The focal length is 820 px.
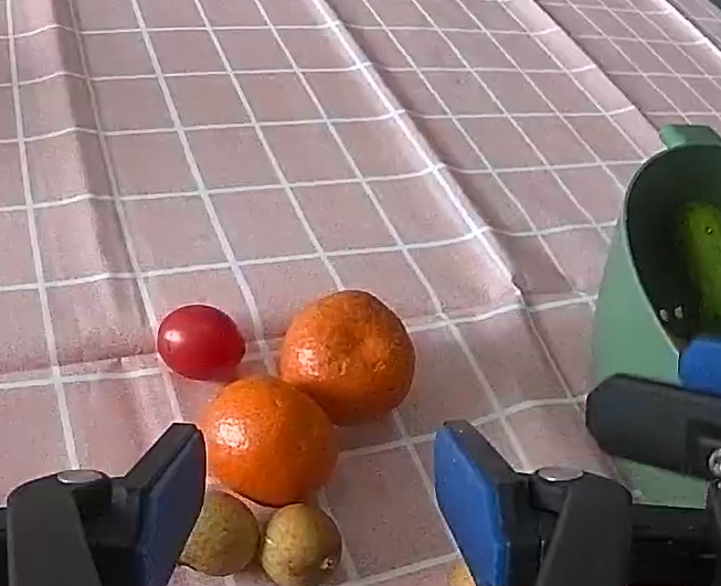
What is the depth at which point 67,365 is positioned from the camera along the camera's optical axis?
0.274m

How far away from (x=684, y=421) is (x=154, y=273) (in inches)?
8.49

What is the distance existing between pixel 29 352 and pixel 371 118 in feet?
0.734

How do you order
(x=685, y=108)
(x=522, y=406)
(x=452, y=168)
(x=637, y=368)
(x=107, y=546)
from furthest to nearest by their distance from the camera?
(x=685, y=108) > (x=452, y=168) > (x=522, y=406) > (x=637, y=368) > (x=107, y=546)

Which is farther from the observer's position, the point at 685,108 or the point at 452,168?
the point at 685,108

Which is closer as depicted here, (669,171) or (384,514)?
(384,514)

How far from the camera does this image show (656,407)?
159 millimetres

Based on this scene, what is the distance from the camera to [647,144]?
0.473 m

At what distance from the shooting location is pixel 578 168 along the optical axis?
438mm

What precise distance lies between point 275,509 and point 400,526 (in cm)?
4.7

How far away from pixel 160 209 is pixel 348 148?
0.105 metres

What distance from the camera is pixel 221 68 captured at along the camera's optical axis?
1.383 feet

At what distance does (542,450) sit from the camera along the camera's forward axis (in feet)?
0.975

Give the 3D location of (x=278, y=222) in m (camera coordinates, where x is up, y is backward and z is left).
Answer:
(0.030, -0.350, 0.035)

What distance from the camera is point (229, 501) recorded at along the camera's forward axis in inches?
9.18

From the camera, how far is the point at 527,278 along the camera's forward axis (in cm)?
36.1

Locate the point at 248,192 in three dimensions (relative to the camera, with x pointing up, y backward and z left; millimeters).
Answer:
(44, -360, 49)

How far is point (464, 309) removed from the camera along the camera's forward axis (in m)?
0.341

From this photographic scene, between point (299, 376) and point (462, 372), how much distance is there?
7.7cm

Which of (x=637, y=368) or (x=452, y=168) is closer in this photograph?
(x=637, y=368)

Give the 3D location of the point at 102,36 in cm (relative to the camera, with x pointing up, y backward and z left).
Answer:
(13.9, -41.7, 14.0)

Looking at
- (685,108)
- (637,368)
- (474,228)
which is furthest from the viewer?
(685,108)

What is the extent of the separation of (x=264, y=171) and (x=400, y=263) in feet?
0.255
